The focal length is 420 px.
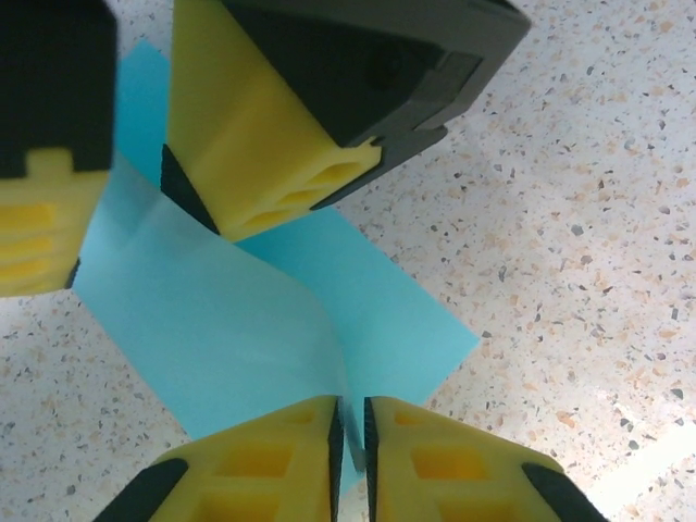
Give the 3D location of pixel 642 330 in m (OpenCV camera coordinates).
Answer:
(0.094, 0.022, 0.133)

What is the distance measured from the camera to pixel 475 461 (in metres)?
0.066

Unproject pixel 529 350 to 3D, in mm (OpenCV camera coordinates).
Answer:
(59, 30, 138)

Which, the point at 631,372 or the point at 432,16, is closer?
the point at 432,16

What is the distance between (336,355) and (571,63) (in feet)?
0.442

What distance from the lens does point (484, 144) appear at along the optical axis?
0.152 m

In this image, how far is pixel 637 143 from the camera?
5.65 inches

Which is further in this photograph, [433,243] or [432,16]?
[433,243]

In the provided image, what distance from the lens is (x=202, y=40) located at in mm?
80

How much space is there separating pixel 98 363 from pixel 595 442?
6.98 inches

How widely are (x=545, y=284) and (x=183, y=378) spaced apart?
13.3 centimetres

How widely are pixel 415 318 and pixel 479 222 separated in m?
0.040

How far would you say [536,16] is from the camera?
0.157 m

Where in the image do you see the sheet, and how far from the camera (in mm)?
(240, 315), 156 mm

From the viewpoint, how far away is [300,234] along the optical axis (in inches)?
6.22

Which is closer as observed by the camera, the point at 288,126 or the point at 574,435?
the point at 288,126

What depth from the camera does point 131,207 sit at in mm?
171

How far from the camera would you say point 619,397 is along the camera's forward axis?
5.17 inches
